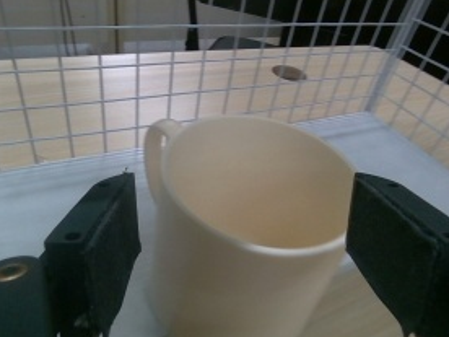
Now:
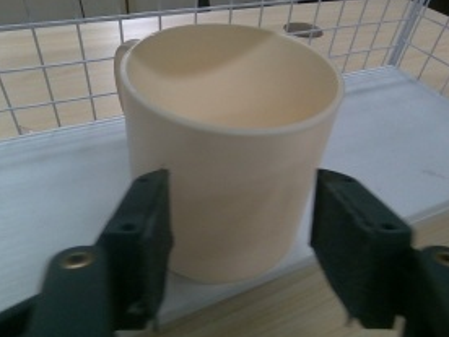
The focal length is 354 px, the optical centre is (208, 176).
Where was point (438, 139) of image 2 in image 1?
[407, 181]
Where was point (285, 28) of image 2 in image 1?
[273, 72]
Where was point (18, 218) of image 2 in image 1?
[40, 242]
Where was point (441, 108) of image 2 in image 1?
[409, 153]
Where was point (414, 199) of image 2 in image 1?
hidden
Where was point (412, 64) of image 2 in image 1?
[384, 111]
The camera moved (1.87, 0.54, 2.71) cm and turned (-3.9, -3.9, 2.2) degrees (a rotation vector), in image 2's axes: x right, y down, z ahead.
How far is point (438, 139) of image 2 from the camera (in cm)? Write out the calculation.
Same point in image 1: (407, 181)
Lens distortion: small
With the camera's turn undone = (407, 181) rotated by (3.9, 3.9, -2.2) degrees = (440, 148)
Parallax in y = 148 - 139 = 9 px, too small to triangulate
Estimated depth ≈ 26.5 cm
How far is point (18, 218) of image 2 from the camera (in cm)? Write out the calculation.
Same point in image 1: (40, 242)
Lens distortion: small
With the camera's turn undone = (40, 242) rotated by (3.9, 3.9, -2.2) degrees = (72, 221)
Parallax in x = 72 - 18 = 54 px
Pixels from centre = 72 - 208 = -136 px
Depth = (focal length · move right - pixels from centre · move ahead) / parallax = (354 · 1.87 - (-136) · 2.71) / 54 = (661.98 - (-368.56)) / 54 = 1030.54 / 54 = 19.1 cm
